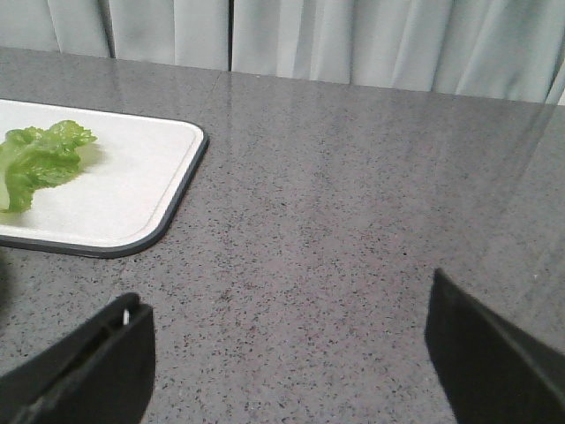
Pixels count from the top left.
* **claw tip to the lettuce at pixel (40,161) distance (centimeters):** 39.7
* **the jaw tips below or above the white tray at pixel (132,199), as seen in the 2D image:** below
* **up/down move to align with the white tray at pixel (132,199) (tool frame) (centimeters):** 7.2 down
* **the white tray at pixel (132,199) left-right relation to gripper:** left
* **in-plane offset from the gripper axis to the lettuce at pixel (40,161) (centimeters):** 23.9 left, then 4.2 down
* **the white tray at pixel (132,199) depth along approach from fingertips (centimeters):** 28.8
